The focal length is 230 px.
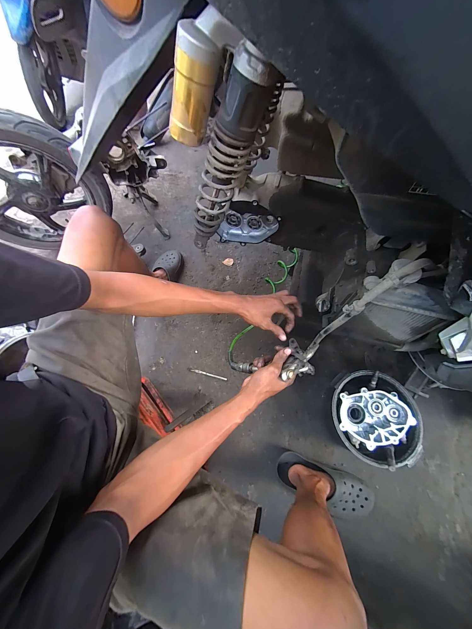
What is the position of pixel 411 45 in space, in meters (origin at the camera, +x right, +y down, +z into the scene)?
(0.092, -0.141, 0.117)

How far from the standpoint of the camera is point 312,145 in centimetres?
46.6

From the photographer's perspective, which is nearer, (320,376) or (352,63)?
(352,63)

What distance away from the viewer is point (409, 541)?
0.628 metres

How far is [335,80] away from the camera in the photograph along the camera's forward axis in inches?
5.88

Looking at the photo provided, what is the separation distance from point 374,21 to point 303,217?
46.5 centimetres

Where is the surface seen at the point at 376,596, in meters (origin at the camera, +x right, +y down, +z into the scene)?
(0.358, 0.719, 0.576)

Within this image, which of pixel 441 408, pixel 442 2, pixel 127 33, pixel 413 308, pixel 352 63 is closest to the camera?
pixel 442 2

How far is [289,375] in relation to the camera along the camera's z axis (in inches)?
15.98

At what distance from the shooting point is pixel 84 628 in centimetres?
21.6

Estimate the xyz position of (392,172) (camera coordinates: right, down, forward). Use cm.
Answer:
(17.8, -16.1, 25.3)

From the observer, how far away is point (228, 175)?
0.308m

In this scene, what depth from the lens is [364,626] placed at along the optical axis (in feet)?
0.825

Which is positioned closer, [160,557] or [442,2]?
[442,2]

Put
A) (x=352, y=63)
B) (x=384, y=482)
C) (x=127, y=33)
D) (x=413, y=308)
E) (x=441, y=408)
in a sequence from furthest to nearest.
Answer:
1. (x=441, y=408)
2. (x=384, y=482)
3. (x=413, y=308)
4. (x=127, y=33)
5. (x=352, y=63)

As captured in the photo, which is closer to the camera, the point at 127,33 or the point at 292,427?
the point at 127,33

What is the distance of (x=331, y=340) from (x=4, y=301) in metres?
0.846

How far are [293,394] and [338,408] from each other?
17.0 cm

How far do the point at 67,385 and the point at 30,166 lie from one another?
93.6 centimetres

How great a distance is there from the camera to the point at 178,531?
12.01 inches

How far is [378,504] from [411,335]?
21.58 inches

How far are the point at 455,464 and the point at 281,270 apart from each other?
86.9 cm

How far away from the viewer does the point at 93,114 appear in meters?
0.333
